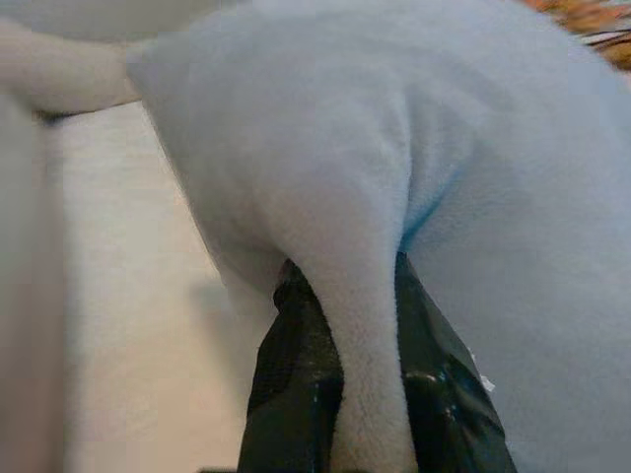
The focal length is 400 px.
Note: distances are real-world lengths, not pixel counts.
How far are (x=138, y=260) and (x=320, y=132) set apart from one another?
429 millimetres

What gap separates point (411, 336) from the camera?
0.201 feet

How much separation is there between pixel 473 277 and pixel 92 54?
1.072m

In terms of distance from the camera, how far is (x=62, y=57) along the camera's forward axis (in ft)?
2.882

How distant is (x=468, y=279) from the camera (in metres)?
0.098

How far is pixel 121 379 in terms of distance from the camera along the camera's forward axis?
0.331 metres

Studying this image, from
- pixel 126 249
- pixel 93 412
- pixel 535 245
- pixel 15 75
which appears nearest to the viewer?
pixel 535 245

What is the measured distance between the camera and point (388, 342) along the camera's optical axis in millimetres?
60

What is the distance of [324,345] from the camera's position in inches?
2.44

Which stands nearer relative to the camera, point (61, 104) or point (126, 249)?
point (126, 249)

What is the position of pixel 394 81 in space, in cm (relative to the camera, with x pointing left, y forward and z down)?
(-2.0, 10.8, -4.2)

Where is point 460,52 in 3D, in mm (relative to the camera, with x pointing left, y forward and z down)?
(-44, 127, -58)

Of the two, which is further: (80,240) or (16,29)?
(16,29)

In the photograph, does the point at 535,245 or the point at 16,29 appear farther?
the point at 16,29

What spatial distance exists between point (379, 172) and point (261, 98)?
0.049 meters

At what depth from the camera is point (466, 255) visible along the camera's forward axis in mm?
101

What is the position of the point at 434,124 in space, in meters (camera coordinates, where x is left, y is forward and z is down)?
(-0.029, 0.103, -0.028)

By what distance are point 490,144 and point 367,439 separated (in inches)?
3.29

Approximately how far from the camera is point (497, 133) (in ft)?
0.364

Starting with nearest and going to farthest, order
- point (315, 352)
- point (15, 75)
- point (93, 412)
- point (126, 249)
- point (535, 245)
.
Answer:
point (315, 352) < point (535, 245) < point (93, 412) < point (126, 249) < point (15, 75)

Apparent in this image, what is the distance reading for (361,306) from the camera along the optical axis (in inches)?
2.48

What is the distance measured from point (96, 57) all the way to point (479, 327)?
107.2 cm

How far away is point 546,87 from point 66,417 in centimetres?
37.9
